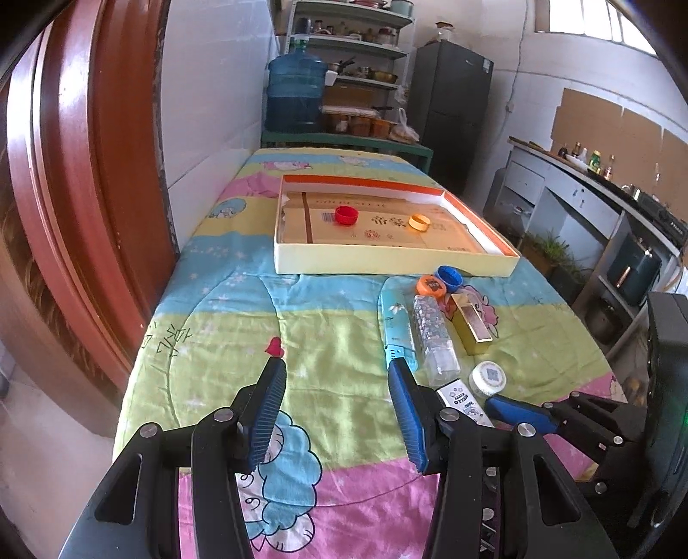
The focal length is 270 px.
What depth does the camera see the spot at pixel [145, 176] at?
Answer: 6.6 inches
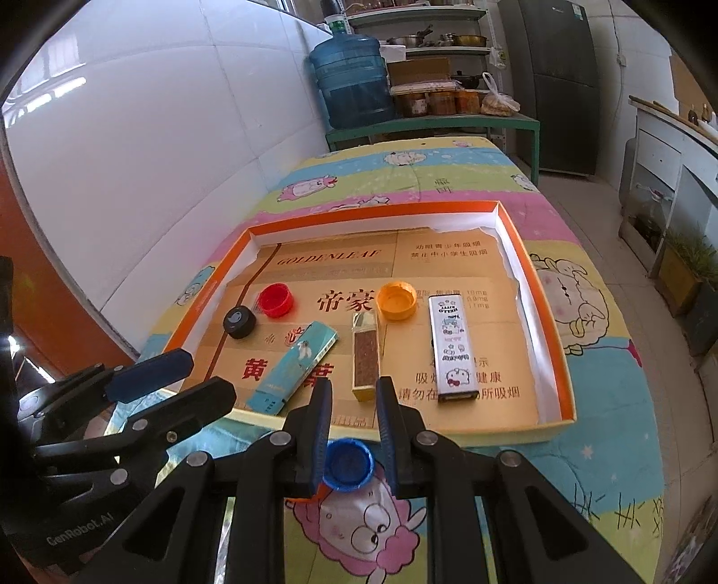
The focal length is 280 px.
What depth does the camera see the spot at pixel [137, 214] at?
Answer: 10.0 inches
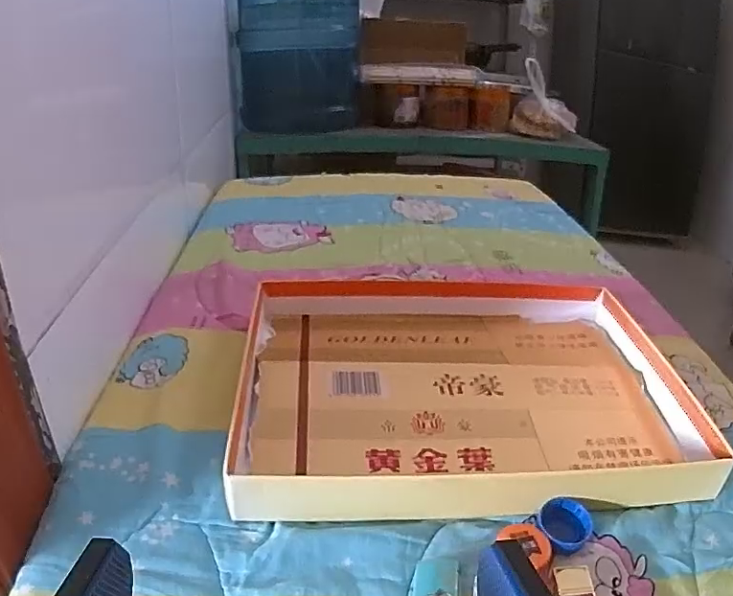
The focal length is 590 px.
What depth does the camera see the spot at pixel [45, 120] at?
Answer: 12.3 inches
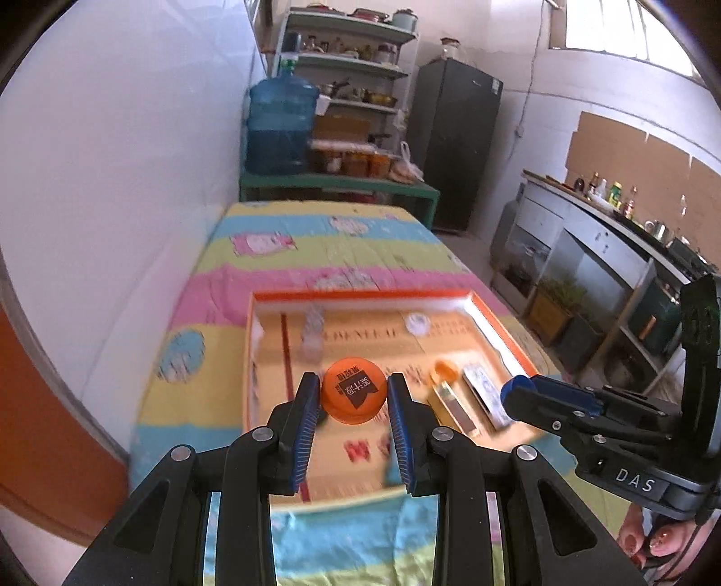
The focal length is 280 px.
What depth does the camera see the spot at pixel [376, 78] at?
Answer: 68.2 inches
